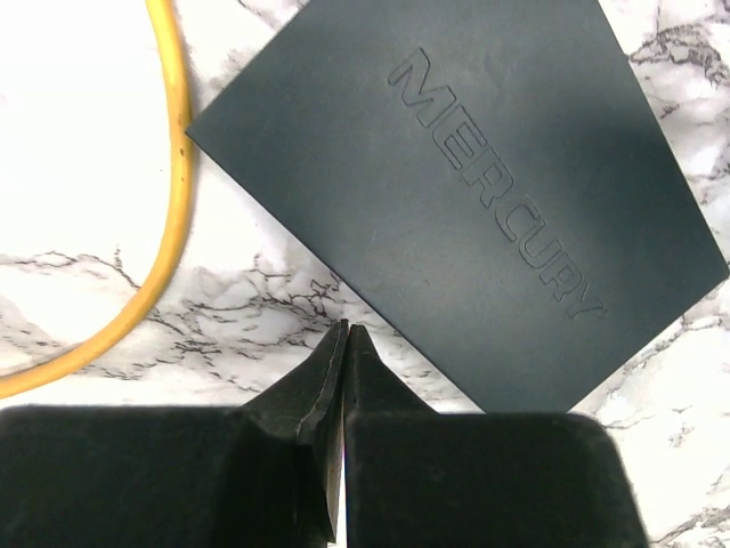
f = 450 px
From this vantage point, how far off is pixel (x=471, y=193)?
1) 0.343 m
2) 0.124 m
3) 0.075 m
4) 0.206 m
2)
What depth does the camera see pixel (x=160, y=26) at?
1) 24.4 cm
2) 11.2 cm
2)
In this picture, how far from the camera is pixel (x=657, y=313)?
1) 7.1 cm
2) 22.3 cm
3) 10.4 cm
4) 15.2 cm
4)
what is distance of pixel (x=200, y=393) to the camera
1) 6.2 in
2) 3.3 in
1)
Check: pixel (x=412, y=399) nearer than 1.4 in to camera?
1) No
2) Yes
1)
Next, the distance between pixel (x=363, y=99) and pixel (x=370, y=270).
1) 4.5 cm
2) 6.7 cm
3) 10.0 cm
1)
